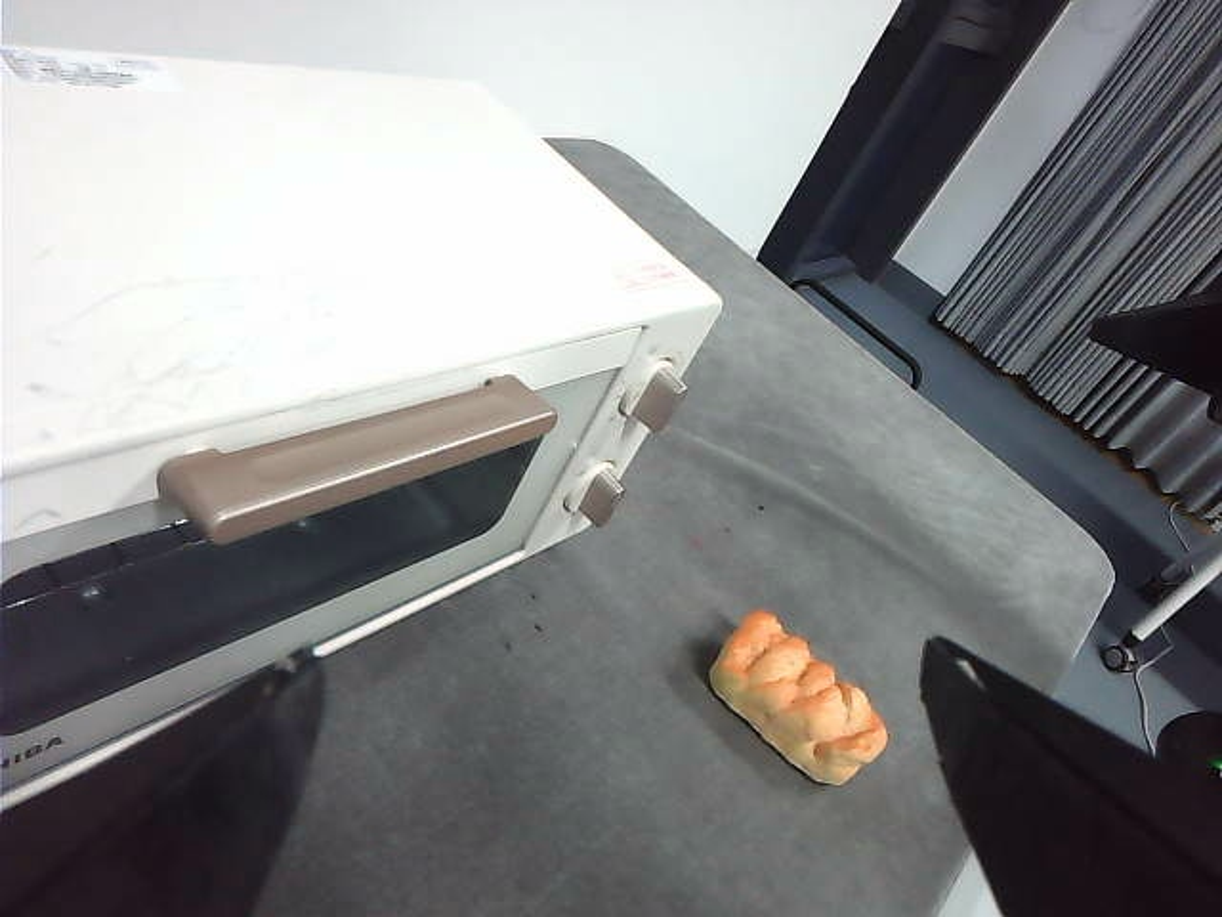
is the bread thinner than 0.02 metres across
no
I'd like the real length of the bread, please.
Taking its longest dimension, the bread measures about 0.101 metres.
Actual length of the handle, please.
Tip to tip, the handle measures about 0.131 metres.
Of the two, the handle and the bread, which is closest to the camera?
In this photo, of the handle and the bread, the one closer to the camera is the handle.
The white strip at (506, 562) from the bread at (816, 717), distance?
The distance from the white strip at (506, 562) to the bread at (816, 717) is 0.191 metres.
